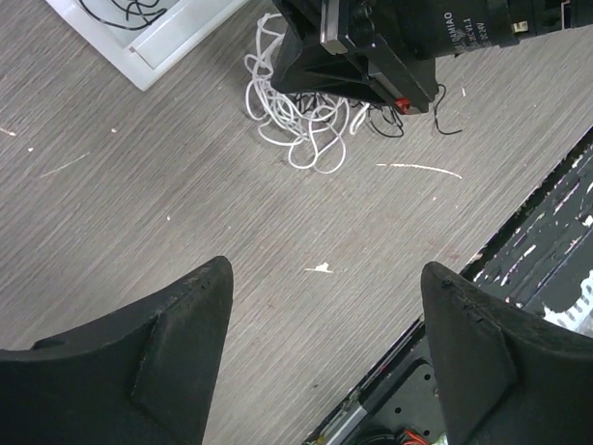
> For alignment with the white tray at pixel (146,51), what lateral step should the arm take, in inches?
4.4 in to the left.
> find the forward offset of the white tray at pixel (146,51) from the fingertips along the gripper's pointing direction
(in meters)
Approx. 0.160 m.
